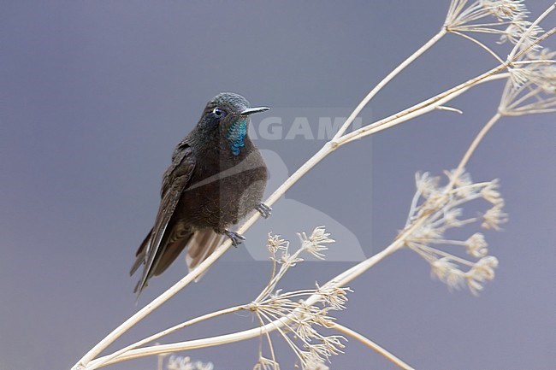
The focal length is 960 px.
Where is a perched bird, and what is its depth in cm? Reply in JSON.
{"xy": [205, 188], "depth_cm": 47.2}
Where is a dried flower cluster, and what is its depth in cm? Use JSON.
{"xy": [448, 216], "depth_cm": 41.0}
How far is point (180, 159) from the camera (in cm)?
47.6
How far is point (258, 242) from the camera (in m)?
0.478
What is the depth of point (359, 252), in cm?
47.2
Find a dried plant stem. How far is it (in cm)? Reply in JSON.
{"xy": [308, 167], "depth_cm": 42.5}
